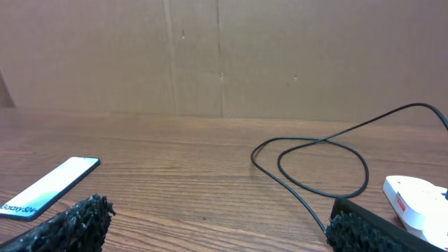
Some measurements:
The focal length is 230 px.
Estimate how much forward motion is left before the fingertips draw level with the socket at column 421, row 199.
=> 14 cm
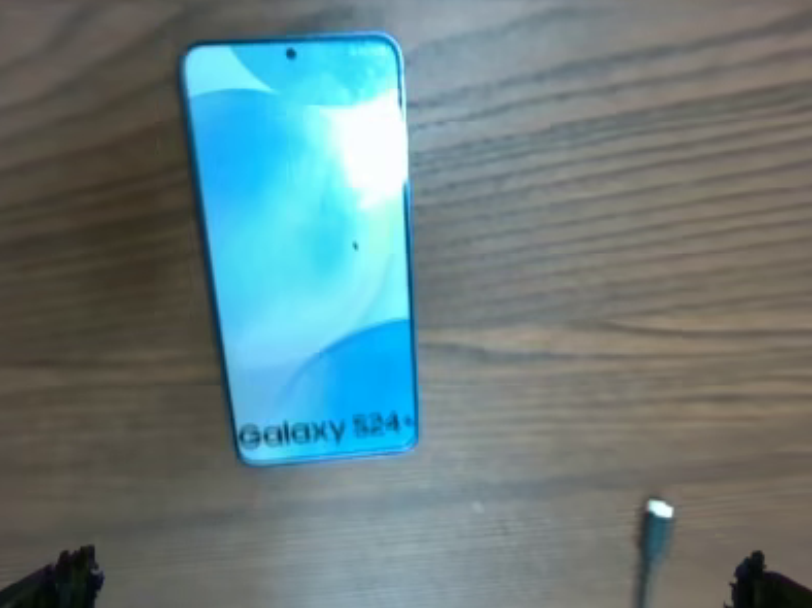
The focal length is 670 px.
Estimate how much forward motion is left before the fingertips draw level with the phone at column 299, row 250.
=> 17 cm
